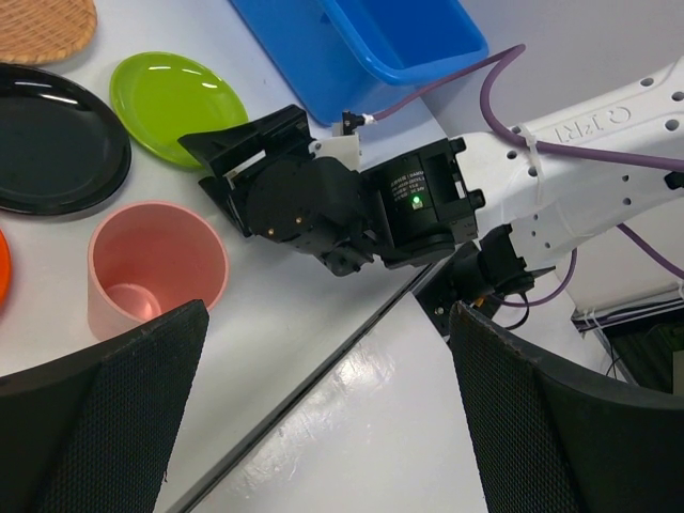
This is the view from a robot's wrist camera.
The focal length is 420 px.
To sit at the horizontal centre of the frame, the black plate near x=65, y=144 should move right.
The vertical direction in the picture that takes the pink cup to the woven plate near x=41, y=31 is up.
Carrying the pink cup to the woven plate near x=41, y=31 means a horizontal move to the left in the frame.
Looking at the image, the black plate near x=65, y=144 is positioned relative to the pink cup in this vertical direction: up.
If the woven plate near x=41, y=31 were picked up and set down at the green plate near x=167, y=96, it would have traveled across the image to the right.
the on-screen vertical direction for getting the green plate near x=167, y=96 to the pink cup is down
